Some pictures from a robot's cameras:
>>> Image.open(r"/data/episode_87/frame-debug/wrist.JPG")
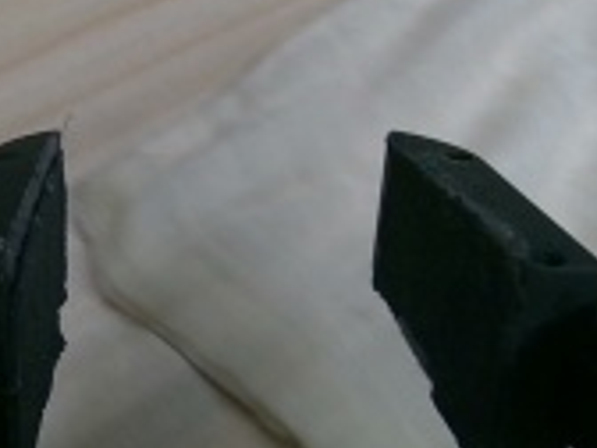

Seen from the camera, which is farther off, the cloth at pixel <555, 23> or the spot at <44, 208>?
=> The cloth at pixel <555, 23>, by depth.
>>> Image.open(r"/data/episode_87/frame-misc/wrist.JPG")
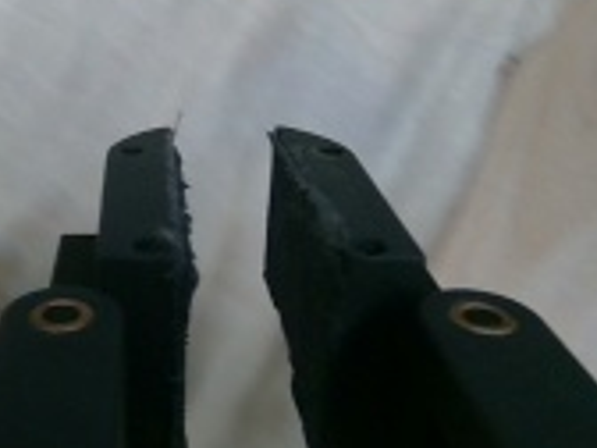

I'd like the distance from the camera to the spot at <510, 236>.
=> That's 16.2 cm.
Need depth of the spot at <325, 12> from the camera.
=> Estimated at 17.2 cm.
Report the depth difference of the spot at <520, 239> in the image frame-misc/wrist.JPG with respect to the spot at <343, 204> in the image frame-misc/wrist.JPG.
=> Roughly 7.4 cm.
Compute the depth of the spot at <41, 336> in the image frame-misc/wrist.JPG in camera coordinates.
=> Estimated at 6.5 cm.
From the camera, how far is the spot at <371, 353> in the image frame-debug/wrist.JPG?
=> The camera is 13.6 cm from the spot at <371, 353> in the image frame-debug/wrist.JPG.
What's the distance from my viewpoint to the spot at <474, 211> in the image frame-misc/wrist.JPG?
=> The depth is 16.2 cm.
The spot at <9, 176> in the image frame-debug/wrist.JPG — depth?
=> I'd say 8.5 cm.
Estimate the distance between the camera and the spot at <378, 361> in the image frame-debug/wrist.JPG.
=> Around 13.6 cm.
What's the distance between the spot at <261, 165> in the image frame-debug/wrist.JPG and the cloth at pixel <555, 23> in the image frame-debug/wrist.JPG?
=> About 7.2 cm apart.
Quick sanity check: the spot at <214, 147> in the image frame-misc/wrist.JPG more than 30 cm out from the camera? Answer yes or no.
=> No.
